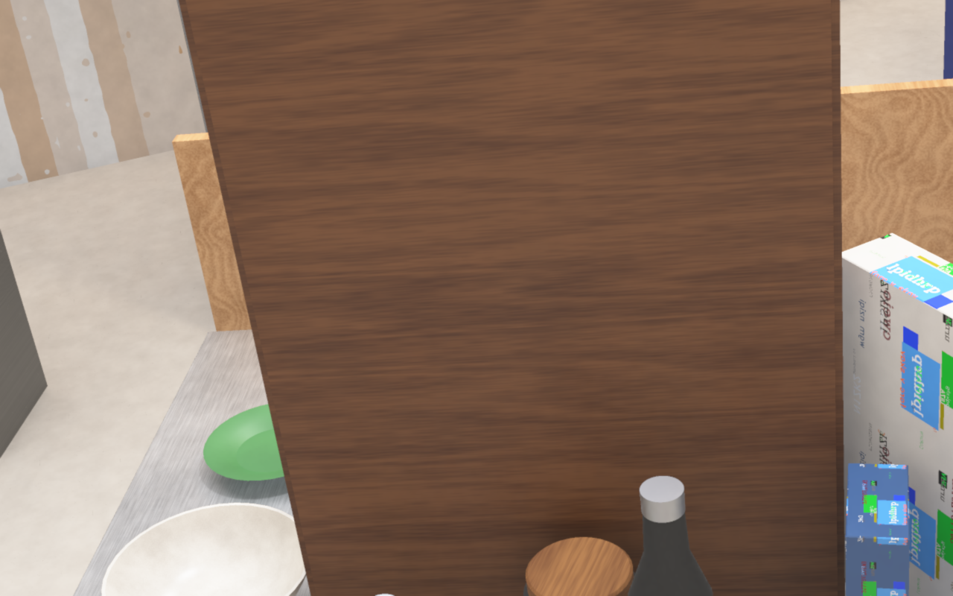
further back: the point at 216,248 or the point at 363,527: point at 216,248
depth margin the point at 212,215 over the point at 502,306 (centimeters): 66
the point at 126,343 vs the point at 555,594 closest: point at 555,594
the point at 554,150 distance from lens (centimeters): 106
